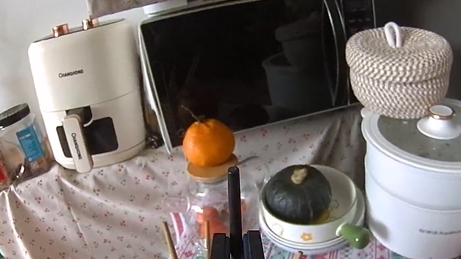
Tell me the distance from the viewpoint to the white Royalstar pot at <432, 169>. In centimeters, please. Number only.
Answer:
33.3
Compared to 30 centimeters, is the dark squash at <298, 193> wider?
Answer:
no
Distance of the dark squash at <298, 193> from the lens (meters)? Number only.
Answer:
0.468
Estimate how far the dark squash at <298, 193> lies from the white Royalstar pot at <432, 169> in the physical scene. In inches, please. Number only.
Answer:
7.9
